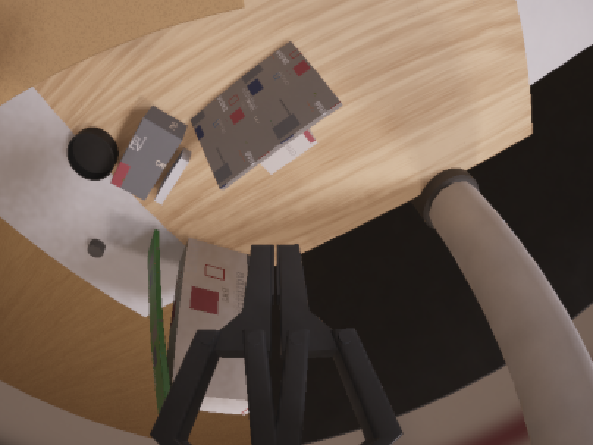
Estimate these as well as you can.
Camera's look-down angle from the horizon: 49 degrees
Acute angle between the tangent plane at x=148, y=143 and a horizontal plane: 0 degrees
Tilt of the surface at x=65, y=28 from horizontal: 0 degrees
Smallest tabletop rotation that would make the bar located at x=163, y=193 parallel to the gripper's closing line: 51 degrees
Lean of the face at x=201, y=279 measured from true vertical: 0 degrees
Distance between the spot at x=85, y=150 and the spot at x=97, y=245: 13.6 centimeters
